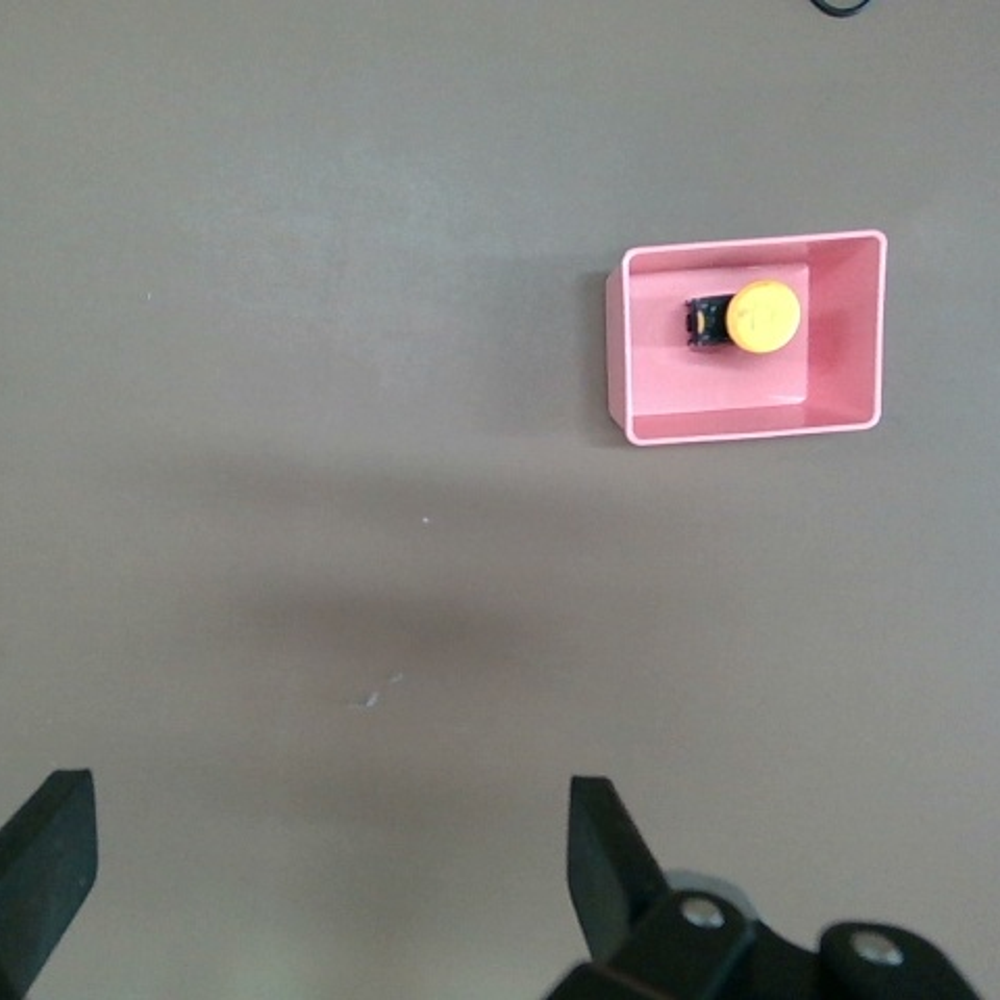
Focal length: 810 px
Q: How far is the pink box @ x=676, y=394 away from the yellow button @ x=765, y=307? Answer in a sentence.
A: They're about 0.098 meters apart.
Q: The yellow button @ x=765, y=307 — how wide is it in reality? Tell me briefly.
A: Approximately 0.040 meters.
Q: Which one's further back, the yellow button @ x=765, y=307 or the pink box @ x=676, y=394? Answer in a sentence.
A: The pink box, it's more distant.
